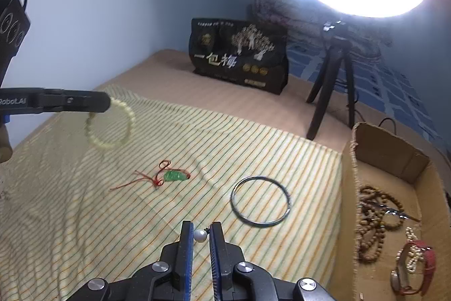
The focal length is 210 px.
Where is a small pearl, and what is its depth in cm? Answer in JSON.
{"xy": [200, 235], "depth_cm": 12.2}
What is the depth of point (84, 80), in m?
0.480
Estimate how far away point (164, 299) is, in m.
0.063
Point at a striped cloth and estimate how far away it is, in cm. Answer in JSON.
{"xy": [57, 229], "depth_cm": 22.0}
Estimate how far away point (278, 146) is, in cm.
28.3
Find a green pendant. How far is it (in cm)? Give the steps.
Position in the image: (171, 176)
Edge pixels: (163, 176), (186, 174)
Size in the image = √((186 − 163)² + (176 − 174)²) = 23 px
True size ≈ 2.9 cm
Depth = focal length × true size ÷ size in the image = 210 × 2.9 ÷ 23 = 26.5 cm
